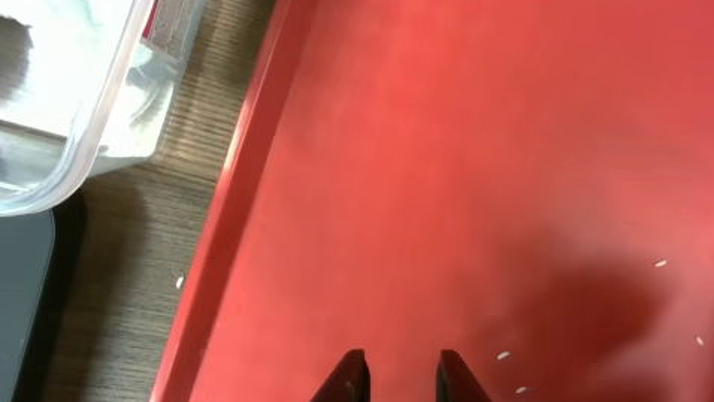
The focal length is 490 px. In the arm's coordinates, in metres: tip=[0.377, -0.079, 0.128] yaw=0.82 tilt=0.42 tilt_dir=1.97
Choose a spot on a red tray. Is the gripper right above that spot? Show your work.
Red tray: at (560, 105)
Where the gripper would land: (352, 253)
Error right in the picture: about 0.103 m
Error up in the picture: about 0.073 m
Picture right, in the arm's axes = (cos(yaw), sin(yaw)) = (cos(0.82), sin(0.82)) = (0.682, 0.731)
Picture up, in the arm's axes = (-sin(yaw), cos(yaw)) = (-0.731, 0.682)
Move = error right * picture right + error up * picture up = 0.103 * (0.682, 0.731) + 0.073 * (-0.731, 0.682) = (0.017, 0.125) m
New position = tip + move = (0.377, -0.079) + (0.017, 0.125) = (0.394, 0.046) m
Length of the move = sqrt(0.017^2 + 0.125^2) = 0.126 m
Lined up (within 0.02 m)? 0.126 >= 0.02, so no
